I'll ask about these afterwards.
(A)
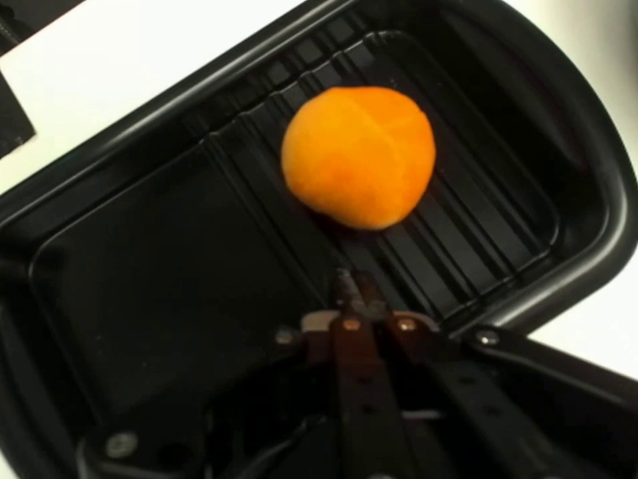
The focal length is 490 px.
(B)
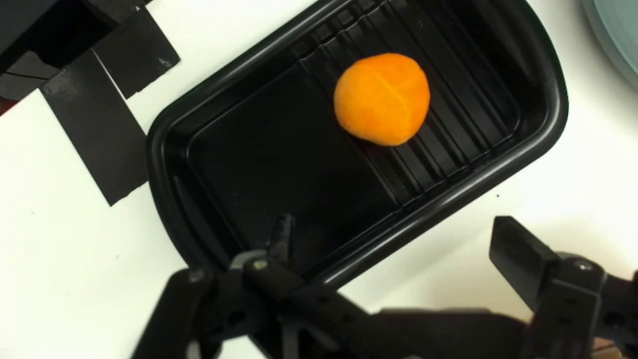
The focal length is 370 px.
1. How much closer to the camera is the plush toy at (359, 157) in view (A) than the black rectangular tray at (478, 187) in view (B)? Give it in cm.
5.0
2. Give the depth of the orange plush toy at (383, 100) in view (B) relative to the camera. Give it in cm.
20.2
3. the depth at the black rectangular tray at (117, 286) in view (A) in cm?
21.3
